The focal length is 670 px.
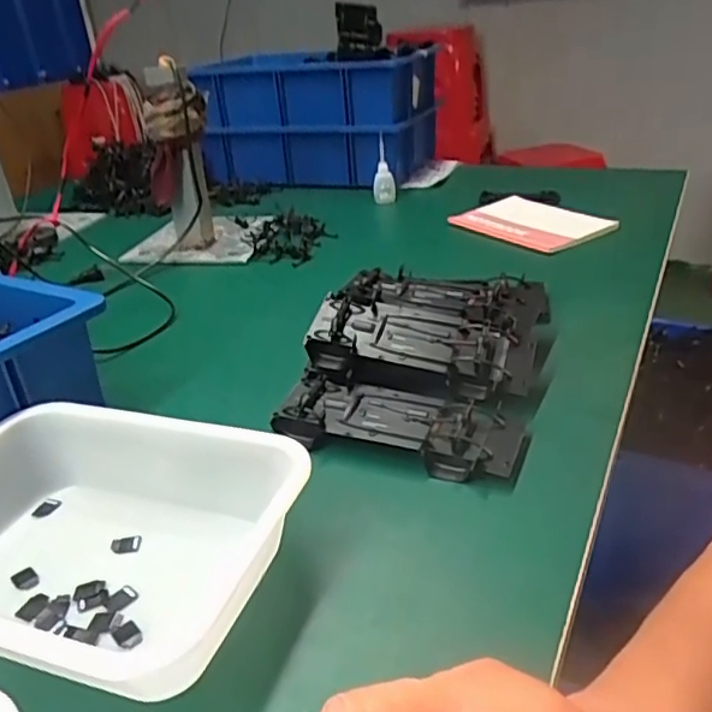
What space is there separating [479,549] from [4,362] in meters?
0.365

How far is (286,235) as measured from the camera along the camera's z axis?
100.6 centimetres

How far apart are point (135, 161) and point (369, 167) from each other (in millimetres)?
476

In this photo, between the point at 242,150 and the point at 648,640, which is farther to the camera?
the point at 242,150

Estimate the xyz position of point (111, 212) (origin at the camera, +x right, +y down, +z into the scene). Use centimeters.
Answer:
(-44.5, -26.1, 121.5)

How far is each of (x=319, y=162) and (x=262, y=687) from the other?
1017 millimetres

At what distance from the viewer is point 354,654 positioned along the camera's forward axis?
14.71 inches

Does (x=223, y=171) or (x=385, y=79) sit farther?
(x=223, y=171)

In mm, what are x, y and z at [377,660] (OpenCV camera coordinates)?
(12, 169, 371)

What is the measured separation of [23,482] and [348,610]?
26.8 centimetres

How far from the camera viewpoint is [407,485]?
48.4 centimetres

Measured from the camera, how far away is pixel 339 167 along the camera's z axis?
1.215 meters

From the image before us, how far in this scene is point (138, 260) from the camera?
968 mm

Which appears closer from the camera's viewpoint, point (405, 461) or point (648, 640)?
point (648, 640)

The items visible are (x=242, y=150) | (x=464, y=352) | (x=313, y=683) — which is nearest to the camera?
(x=313, y=683)

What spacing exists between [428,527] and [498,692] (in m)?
0.278

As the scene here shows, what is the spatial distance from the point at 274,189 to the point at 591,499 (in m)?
0.981

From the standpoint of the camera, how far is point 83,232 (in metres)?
1.200

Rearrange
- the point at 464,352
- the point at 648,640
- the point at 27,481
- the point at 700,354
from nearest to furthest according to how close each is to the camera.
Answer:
the point at 648,640
the point at 27,481
the point at 464,352
the point at 700,354

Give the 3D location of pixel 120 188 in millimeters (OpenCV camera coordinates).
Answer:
(-444, -317, 1262)

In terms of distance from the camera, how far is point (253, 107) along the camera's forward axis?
1228 mm

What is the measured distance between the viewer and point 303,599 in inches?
15.89

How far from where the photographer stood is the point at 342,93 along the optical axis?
116.5 centimetres
